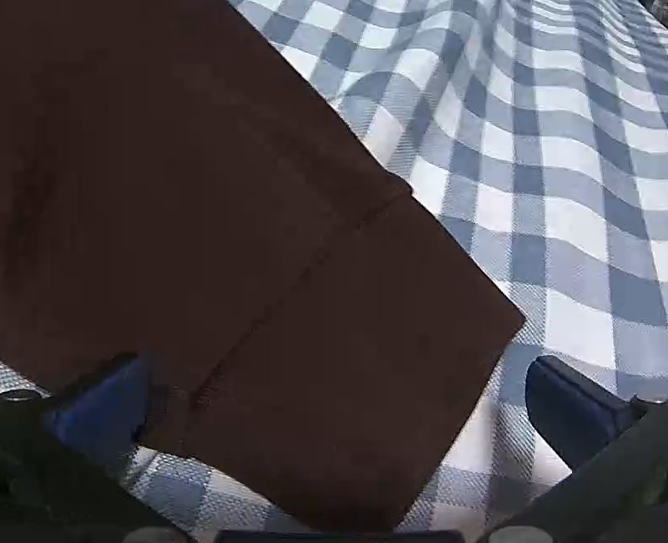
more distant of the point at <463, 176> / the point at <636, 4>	The point at <636, 4>.
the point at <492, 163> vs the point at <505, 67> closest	The point at <492, 163>.
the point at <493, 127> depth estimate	0.229 meters.
